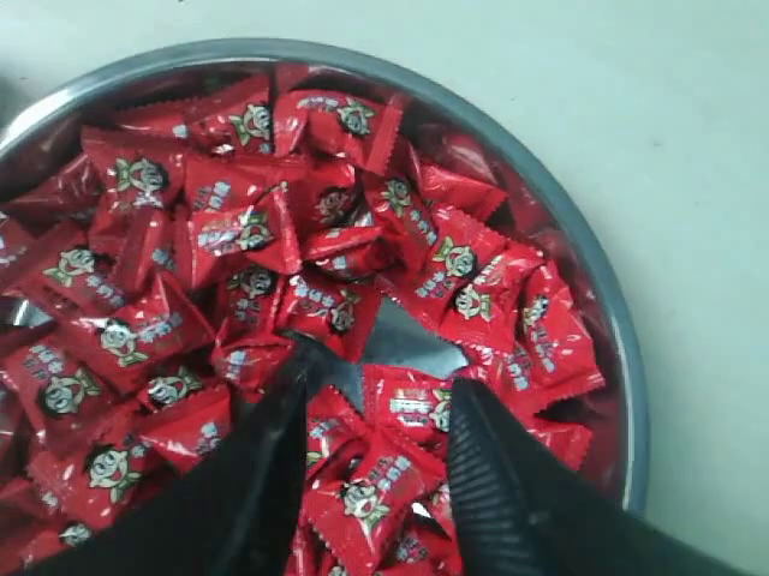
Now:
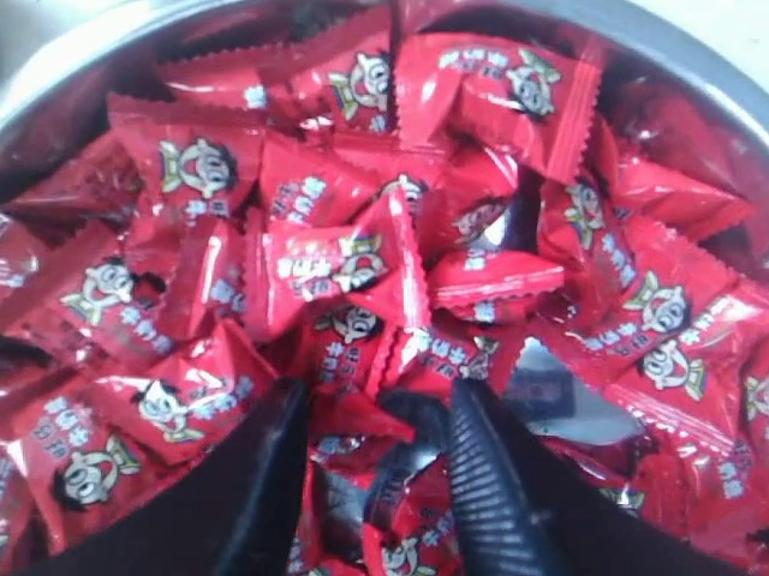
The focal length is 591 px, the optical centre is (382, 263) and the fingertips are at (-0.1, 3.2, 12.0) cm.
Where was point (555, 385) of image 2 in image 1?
[403, 330]
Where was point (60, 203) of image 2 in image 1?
[44, 203]
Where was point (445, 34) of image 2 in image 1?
[302, 90]
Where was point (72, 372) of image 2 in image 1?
[50, 328]
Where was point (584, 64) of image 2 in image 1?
[391, 107]
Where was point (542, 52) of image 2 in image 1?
[362, 100]
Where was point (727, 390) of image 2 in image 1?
[507, 314]
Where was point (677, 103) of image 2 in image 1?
[454, 133]
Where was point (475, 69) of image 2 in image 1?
[316, 107]
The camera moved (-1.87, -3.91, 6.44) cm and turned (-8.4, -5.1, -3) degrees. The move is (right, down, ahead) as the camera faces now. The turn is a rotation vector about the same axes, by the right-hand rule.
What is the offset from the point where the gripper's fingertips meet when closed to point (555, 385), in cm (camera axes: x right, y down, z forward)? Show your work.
In image 1: (403, 330)
Lens distortion: small
With the camera's turn undone = (403, 330) rotated by (8.4, 5.1, 3) degrees = (454, 246)
Disparity in y = 246 - 385 = -139 px
Pixels from centre = 246 - 263 = -17 px
Depth = (focal length × move down - pixels from centre × move ahead) / disparity = (591 × (-3.91) - (-17) × 6.44) / (-139) = (-2310.81 - (-109.48)) / (-139) = -2201.33 / (-139) = 15.8 cm
Right of the camera = (x - centre x) × depth / focal length = (555 - 382) × 15.8 / 591 = 4.6 cm
Down from the camera = (y - centre y) × depth / focal length = (385 - 263) × 15.8 / 591 = 3.3 cm
Offset = (right, down, depth) - fingertips = (4.6, 3.3, 15.8) - (-0.1, 3.2, 12.0) = (4.7, 0.1, 3.8) cm
If I closed now, would that point be between the fingertips? no
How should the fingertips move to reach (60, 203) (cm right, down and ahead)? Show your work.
In image 1: (44, 203)
Lens distortion: small
With the camera's turn undone = (44, 203) rotated by (8.4, 5.1, 3) degrees = (108, 102)
Disparity in y = 102 - 203 = -101 px
Pixels from centre = 102 - 263 = -161 px
Depth = (focal length × move down - pixels from centre × move ahead) / disparity = (591 × (-3.91) - (-161) × 6.44) / (-101) = (-2310.81 - (-1036.84)) / (-101) = -1273.97 / (-101) = 12.6 cm
Right of the camera = (x - centre x) × depth / focal length = (60 - 382) × 12.6 / 591 = -6.9 cm
Down from the camera = (y - centre y) × depth / focal length = (203 - 263) × 12.6 / 591 = -1.3 cm
Offset = (right, down, depth) - fingertips = (-6.9, -1.3, 12.6) - (-0.1, 3.2, 12.0) = (-6.8, -4.5, 0.6) cm
If I closed now, would that point be between the fingertips? no
